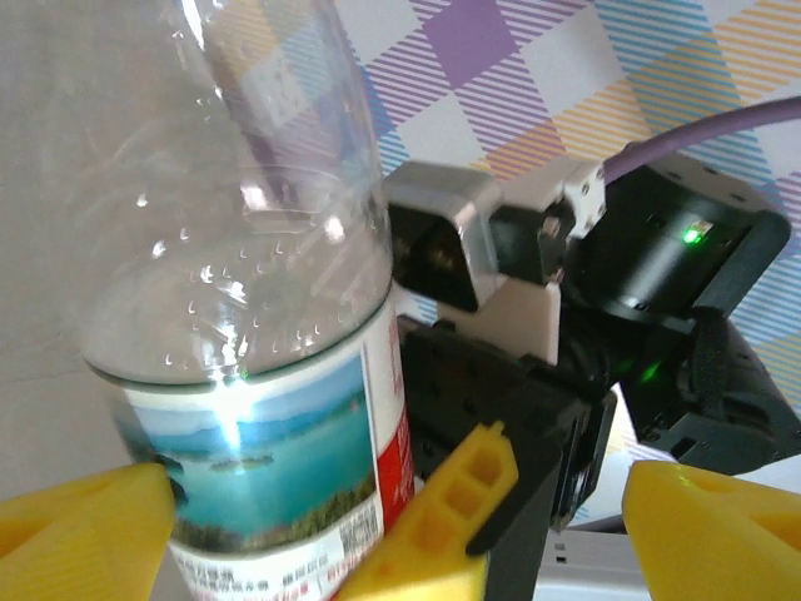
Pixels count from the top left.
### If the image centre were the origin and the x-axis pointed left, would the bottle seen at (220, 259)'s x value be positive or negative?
positive

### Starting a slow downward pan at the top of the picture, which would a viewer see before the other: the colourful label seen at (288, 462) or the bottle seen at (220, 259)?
the bottle

